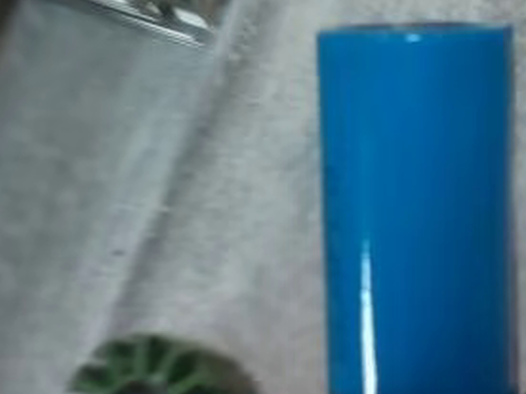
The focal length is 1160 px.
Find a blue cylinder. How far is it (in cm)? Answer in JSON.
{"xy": [416, 96], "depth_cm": 8.7}
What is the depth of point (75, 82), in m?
0.343
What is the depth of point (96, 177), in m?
0.334
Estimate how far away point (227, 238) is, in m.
0.322
